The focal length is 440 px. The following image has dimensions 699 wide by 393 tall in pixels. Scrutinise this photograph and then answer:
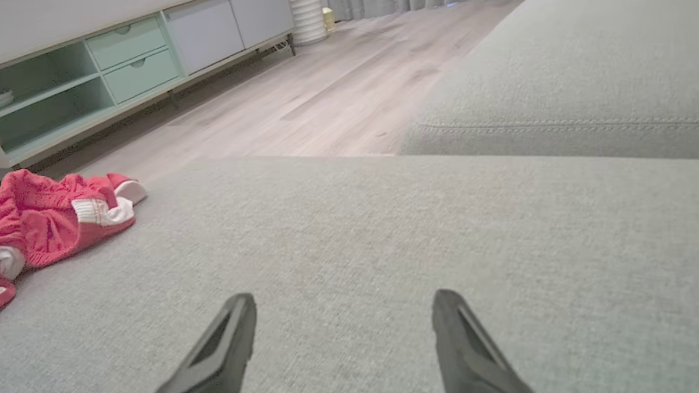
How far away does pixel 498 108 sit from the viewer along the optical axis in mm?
503

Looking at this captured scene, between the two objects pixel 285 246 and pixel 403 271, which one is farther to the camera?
pixel 285 246

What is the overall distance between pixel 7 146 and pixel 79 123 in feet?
0.988

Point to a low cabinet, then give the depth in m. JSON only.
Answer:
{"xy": [105, 76], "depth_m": 2.065}

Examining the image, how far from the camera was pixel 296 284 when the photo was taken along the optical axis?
230mm

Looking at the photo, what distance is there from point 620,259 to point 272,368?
16.0cm

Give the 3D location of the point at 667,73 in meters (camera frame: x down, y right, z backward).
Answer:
(-0.118, 0.307, -0.448)

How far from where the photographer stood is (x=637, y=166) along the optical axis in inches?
11.21

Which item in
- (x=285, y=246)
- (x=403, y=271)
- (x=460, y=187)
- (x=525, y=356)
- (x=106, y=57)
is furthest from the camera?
(x=106, y=57)

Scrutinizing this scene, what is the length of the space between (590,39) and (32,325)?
24.81 inches

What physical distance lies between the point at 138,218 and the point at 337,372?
0.288 metres

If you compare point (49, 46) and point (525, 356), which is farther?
point (49, 46)

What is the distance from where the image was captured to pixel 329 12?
3.630m

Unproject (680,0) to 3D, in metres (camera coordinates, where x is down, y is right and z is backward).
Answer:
(-0.256, 0.435, -0.619)

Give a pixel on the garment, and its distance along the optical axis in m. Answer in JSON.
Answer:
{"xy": [3, 258], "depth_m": 0.311}

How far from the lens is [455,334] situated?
0.287 ft

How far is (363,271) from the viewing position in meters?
0.226

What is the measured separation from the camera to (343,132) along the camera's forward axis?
1589 mm

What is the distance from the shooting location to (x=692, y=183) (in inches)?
9.74
